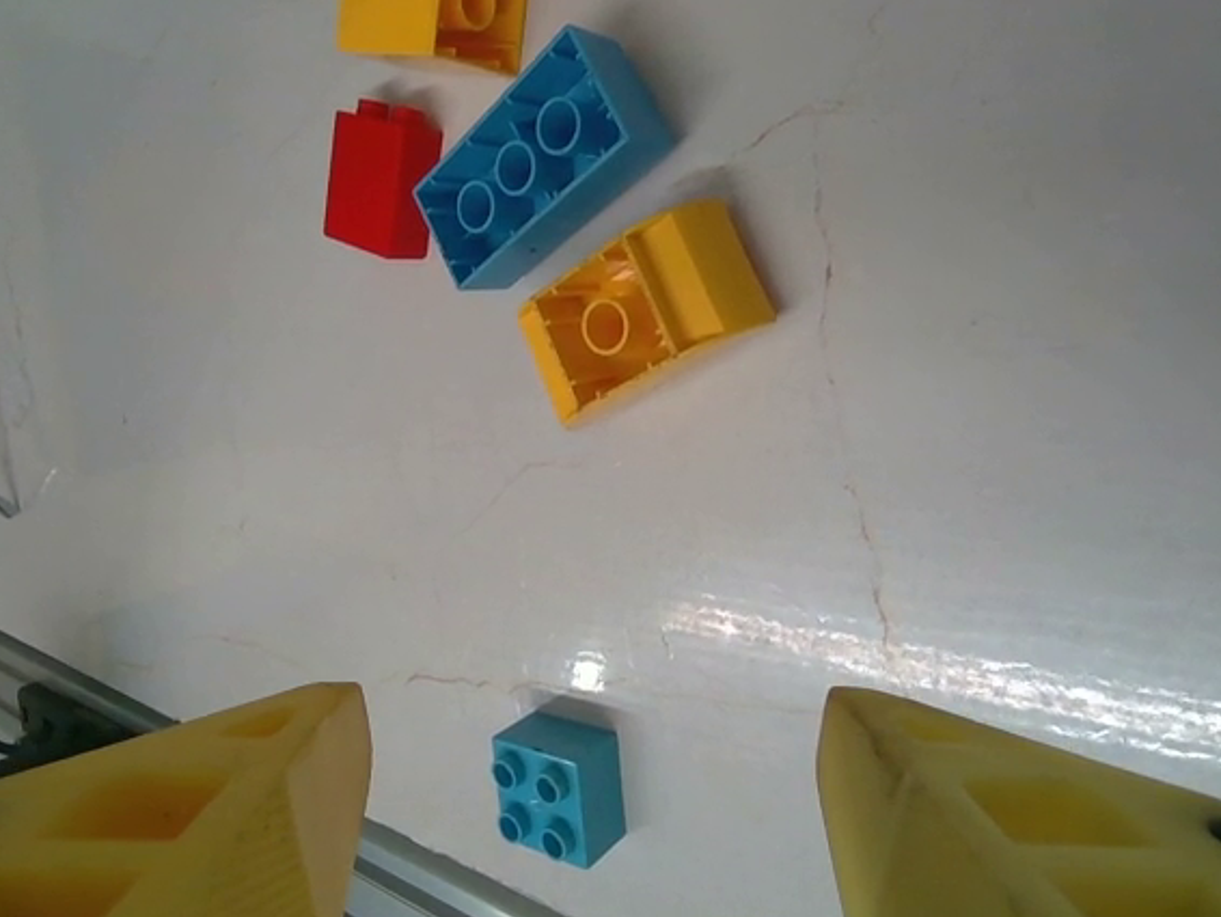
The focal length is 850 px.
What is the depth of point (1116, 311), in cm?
15.2
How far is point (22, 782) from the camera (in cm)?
6.9
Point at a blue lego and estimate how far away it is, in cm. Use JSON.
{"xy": [570, 137], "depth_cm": 20.4}
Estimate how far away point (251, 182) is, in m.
0.311
